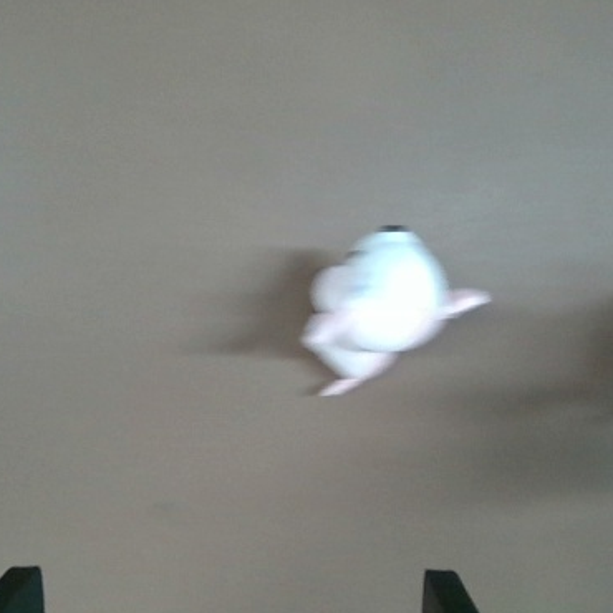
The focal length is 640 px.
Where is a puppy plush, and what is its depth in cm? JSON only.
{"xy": [383, 299], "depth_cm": 55.0}
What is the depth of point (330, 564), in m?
0.748
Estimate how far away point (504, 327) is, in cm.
75.6
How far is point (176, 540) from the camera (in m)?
0.707
